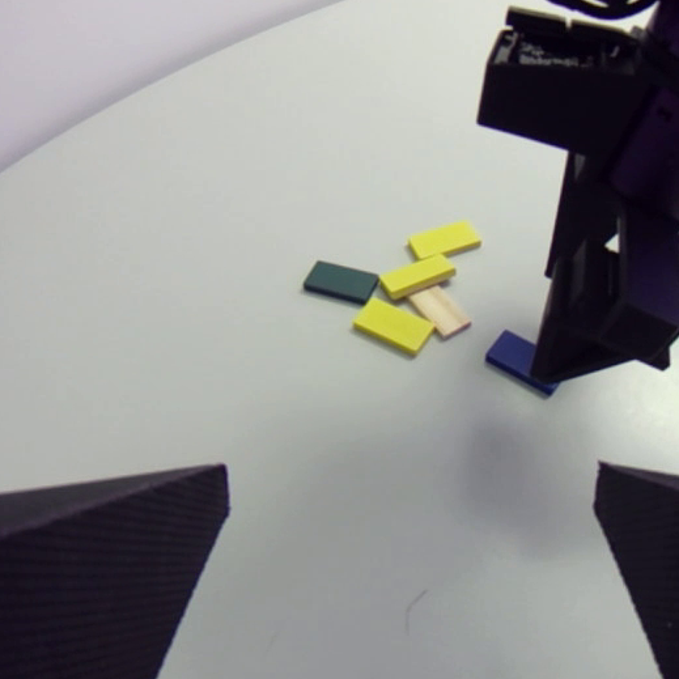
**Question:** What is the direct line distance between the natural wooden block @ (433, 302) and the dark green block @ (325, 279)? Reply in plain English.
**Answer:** Straight line: 2.7 inches.

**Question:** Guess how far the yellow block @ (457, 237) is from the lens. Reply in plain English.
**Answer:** Its depth is about 14.6 inches.

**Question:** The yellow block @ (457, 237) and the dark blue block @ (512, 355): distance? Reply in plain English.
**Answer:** Approximately 3.7 inches.

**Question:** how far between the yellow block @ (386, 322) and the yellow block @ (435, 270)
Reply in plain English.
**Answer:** approx 1.8 inches

